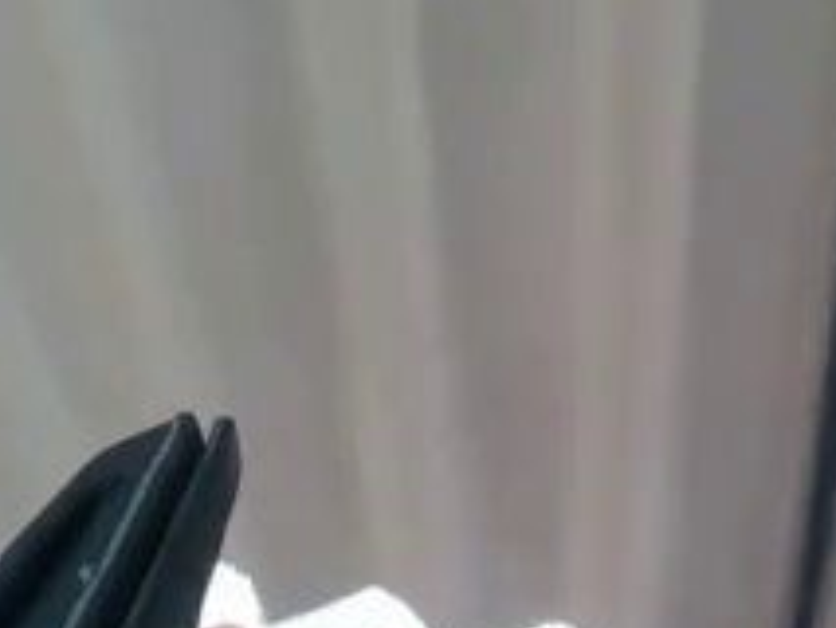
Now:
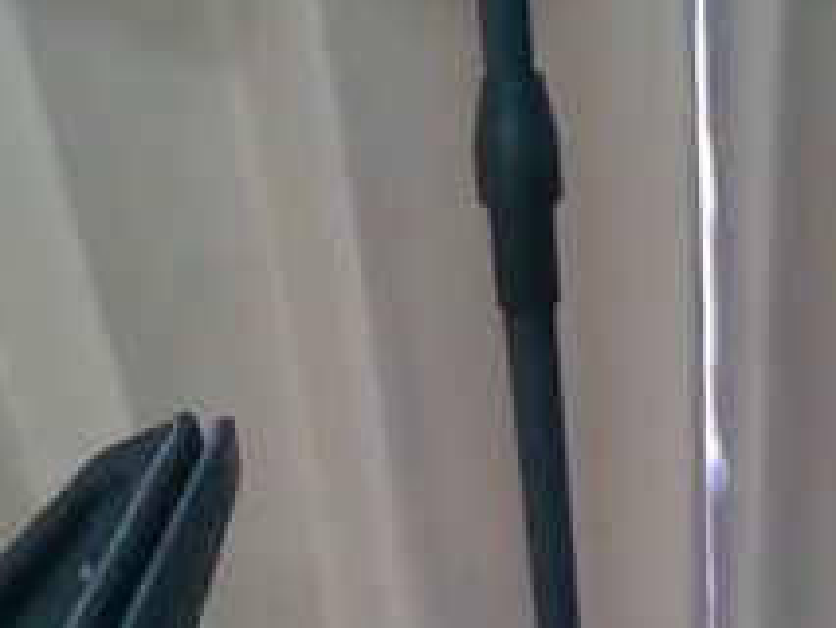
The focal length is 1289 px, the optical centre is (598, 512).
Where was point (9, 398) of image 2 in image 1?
[319, 123]
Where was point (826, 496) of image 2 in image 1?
out of view
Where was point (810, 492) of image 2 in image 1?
out of view
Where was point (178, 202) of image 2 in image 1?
out of view
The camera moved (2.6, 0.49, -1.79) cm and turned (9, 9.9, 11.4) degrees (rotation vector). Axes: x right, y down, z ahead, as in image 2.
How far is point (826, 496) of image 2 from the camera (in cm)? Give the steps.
Same point in image 1: out of view, so can't triangulate
Depth by eye: about 94.0 cm
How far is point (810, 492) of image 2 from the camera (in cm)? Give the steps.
Same point in image 1: out of view, so can't triangulate
Depth by eye: about 93.4 cm
